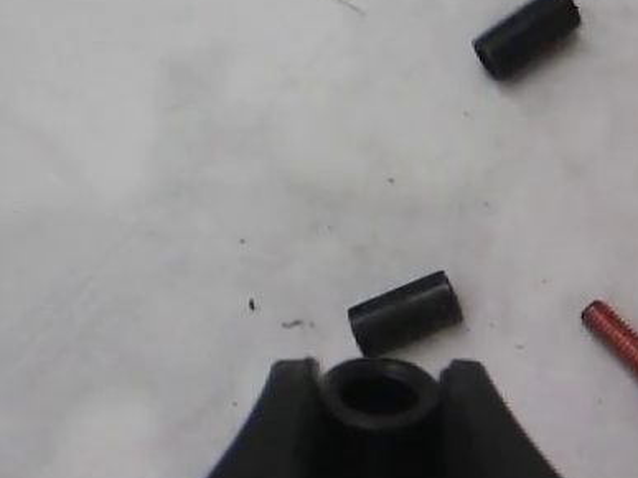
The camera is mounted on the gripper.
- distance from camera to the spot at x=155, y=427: 29 centimeters
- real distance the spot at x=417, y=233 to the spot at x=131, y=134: 13 centimeters
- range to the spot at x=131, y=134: 33 centimeters
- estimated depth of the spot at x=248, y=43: 32 centimeters
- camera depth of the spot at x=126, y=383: 29 centimeters
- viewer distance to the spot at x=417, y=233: 28 centimeters
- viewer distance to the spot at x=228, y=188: 31 centimeters
